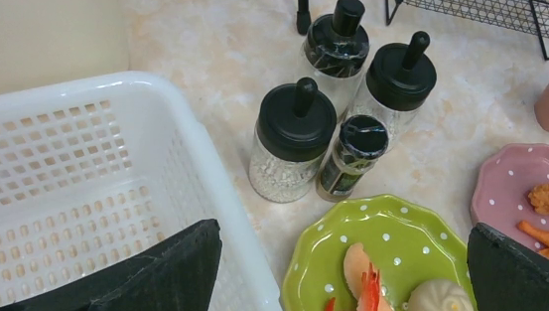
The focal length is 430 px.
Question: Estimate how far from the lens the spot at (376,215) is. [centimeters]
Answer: That's 42 centimeters.

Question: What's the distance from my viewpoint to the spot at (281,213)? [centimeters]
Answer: It's about 42 centimeters away.

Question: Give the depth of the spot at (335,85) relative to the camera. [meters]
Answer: About 0.40 meters from the camera.

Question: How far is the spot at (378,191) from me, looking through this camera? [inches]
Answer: Around 17 inches.

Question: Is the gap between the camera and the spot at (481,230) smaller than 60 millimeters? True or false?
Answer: False.

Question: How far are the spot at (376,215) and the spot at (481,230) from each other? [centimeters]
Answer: Approximately 29 centimeters.

